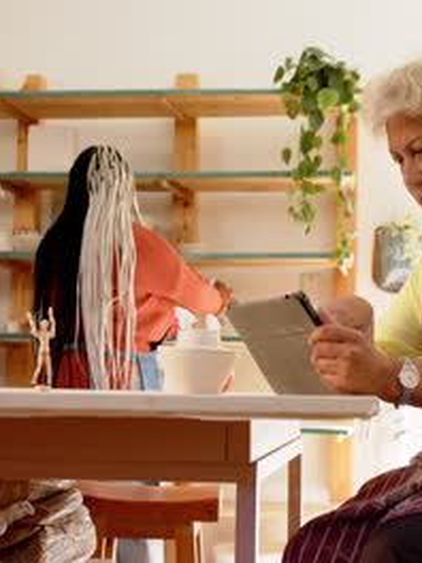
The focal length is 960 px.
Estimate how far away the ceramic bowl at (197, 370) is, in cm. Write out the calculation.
Opposite edges: (158, 360), (235, 361)
Physical span ≈ 10.9 cm
Apparent span = √((235 − 158)² + (361 − 360)²) = 77 px
Depth = focal length × physical span ÷ apparent span = 960 × 10.9 ÷ 77 = 135.9 cm
